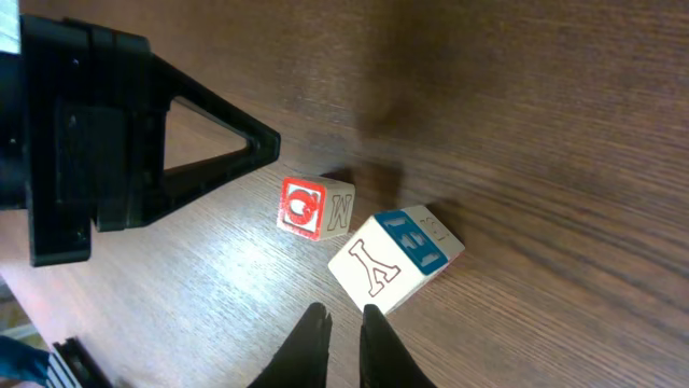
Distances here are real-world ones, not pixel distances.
The straight-line distance between pixel column 88, row 308 and pixel column 663, row 137 is 52.4 cm.
Measured point to point, pixel column 651, row 41 and pixel column 362, row 57 are 12.8 cm apart.
Between pixel column 362, row 57 and pixel column 651, row 41, the one lying at greater depth is pixel column 362, row 57.
Measured from the camera, pixel column 447, row 206 is 17.7 cm away.
Pixel column 663, row 137 appears at a camera distance of 13.1 cm.
Seen from the camera, pixel column 88, row 308 lies at a depth of 40.5 cm.
The segment joining pixel column 447, row 206 and pixel column 137, row 54 has a length of 14.4 cm.
